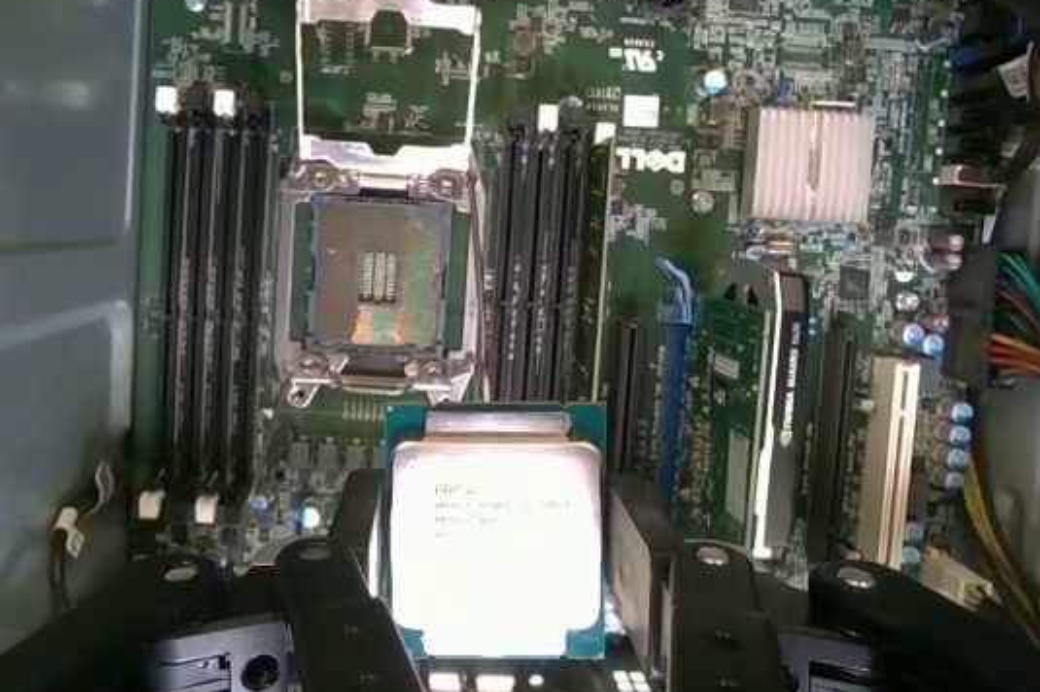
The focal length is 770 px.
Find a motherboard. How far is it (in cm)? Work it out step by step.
Pixel: (498, 152)
Edge pixels: (142, 220), (956, 254)
Apparent size = √((956 − 142)² + (254 − 220)²) = 815 px
Physical size ≈ 30.5 cm
Distance from the camera = focal length × physical size ÷ apparent size = 770 × 30.5 ÷ 815 = 28.8 cm
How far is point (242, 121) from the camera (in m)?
0.278
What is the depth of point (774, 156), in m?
0.279
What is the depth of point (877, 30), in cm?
28.8
